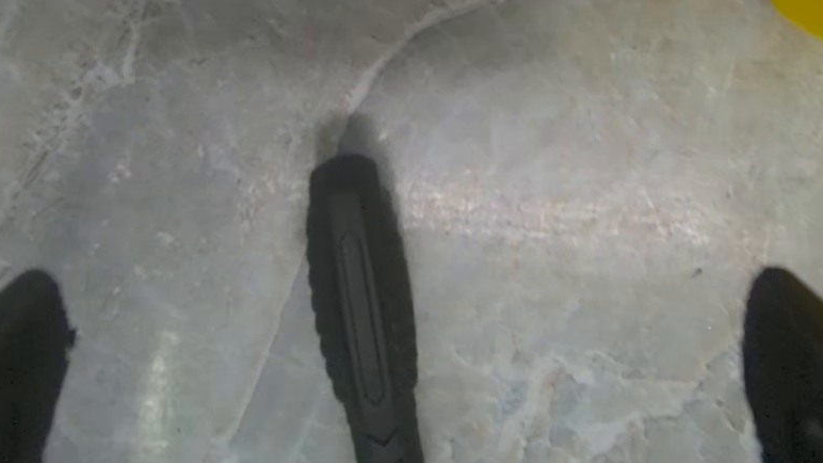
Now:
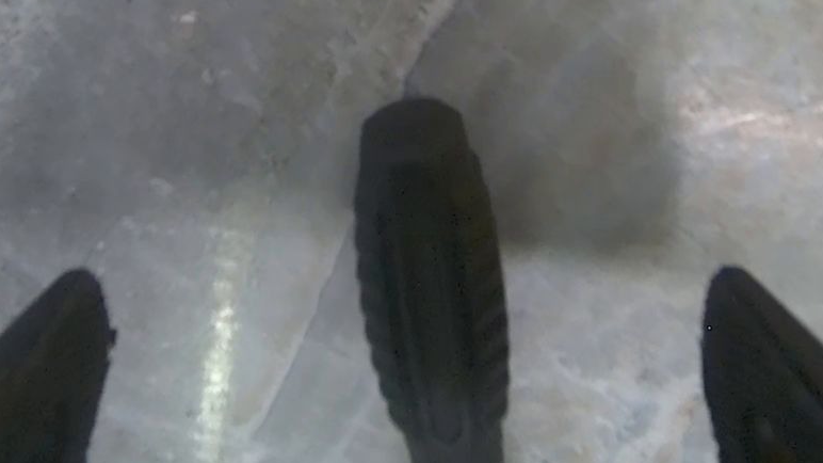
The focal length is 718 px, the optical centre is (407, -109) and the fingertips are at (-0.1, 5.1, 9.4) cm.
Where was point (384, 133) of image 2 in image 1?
[325, 179]
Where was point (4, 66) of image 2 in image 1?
[53, 154]
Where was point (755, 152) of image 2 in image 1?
[572, 176]
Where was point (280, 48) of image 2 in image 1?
[252, 127]
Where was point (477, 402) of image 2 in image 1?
[395, 372]
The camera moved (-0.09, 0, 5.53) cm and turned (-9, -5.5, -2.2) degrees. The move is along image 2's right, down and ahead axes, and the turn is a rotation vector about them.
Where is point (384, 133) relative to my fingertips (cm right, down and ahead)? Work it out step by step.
Match in image 1: (325, 179)
Lens distortion: small, but non-square pixels can throw off triangulation
Estimated depth ≈ 9.7 cm
Right of the camera ≈ -0.3 cm
Down from the camera ≈ 3.0 cm
Offset = (right, down, depth) - fingertips = (-0.3, 3.0, 9.7) - (-0.1, 5.1, 9.4) = (-0.2, -2.1, 0.3) cm
Between the fingers? maybe
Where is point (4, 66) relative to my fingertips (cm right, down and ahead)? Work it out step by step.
Match in image 1: (53, 154)
Lens distortion: small
Corrected for the turn = (53, 154) rotated by (9, 5.5, 2.2) degrees = (141, 13)
Shift in x = 141 - 4 = 137 px
Pixels from centre = 141 - 407 = -266 px
Depth = (focal length × move right - pixels from centre × move ahead) / shift = (718 × (-0.09) - (-266) × 5.53) / 137 = (-64.62 - (-1470.98)) / 137 = 1406.36 / 137 = 10.3 cm
Right of the camera ≈ -5.8 cm
Down from the camera ≈ 2.3 cm
Offset = (right, down, depth) - fingertips = (-5.8, 2.3, 10.3) - (-0.1, 5.1, 9.4) = (-5.7, -2.8, 0.9) cm
Between the fingers? no
